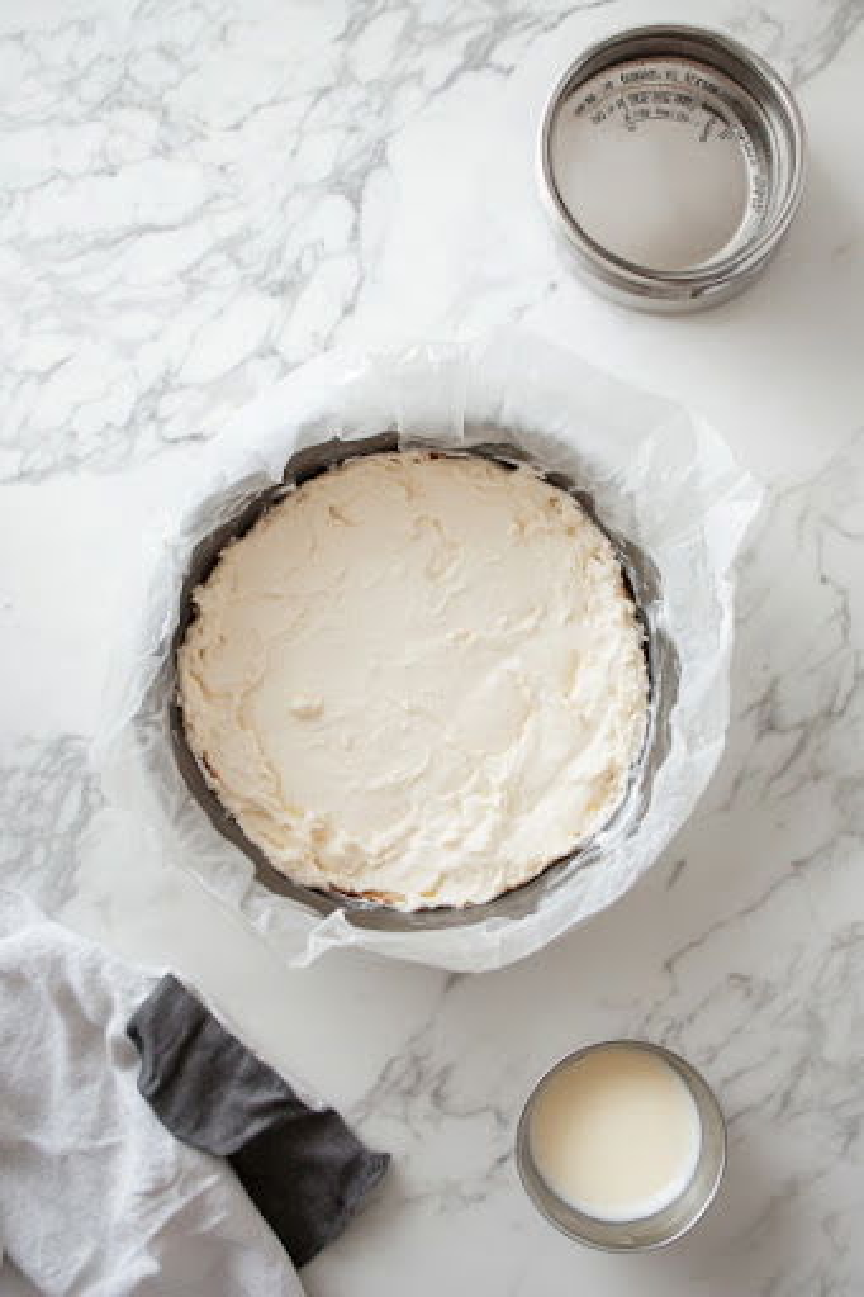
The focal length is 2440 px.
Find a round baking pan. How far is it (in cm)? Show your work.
Pixel: (556, 870)
Edges: (186, 576), (647, 794)
Apparent size = sqrt((647 - 186)^2 + (794 - 576)^2) = 510 px
True size: about 23.0 cm
Depth = focal length * true size / apparent size = 2440 * 23.0 / 510 = 110.0 cm
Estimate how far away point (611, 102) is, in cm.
114.2
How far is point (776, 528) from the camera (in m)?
1.129
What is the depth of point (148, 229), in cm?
114.8
